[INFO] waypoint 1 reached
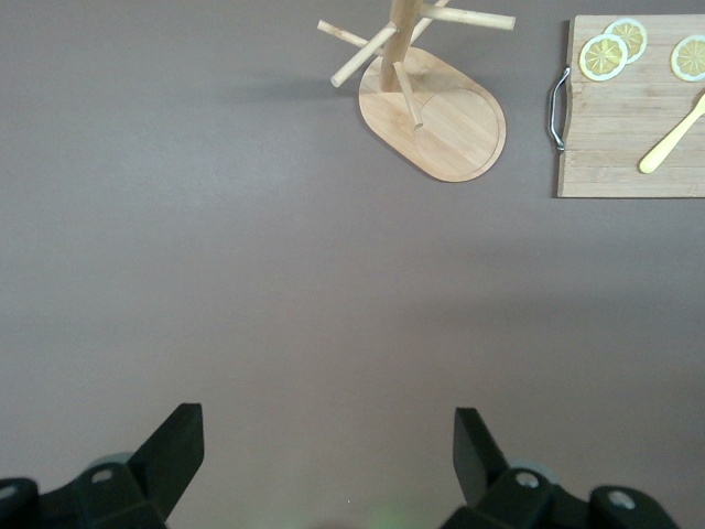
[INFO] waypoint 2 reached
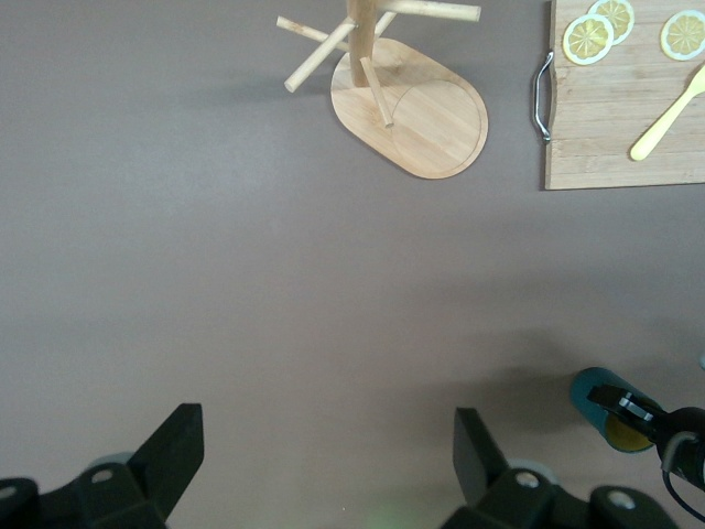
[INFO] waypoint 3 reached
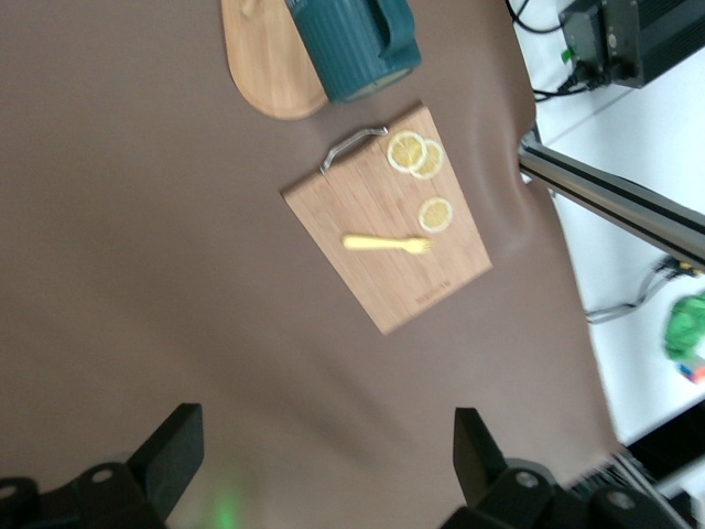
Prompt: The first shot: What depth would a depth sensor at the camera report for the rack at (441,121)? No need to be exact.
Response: 59 cm

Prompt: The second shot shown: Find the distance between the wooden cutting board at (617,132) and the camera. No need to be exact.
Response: 56 cm

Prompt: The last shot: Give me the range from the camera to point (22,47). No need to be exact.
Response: 45 cm

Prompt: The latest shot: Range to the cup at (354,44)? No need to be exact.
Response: 28 cm

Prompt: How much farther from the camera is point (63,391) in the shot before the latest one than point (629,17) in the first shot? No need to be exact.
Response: 9 cm

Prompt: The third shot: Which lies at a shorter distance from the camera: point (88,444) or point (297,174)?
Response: point (297,174)

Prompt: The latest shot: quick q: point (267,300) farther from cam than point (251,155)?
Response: yes

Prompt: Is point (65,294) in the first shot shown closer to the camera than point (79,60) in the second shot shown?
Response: no

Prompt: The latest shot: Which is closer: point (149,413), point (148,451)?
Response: point (148,451)

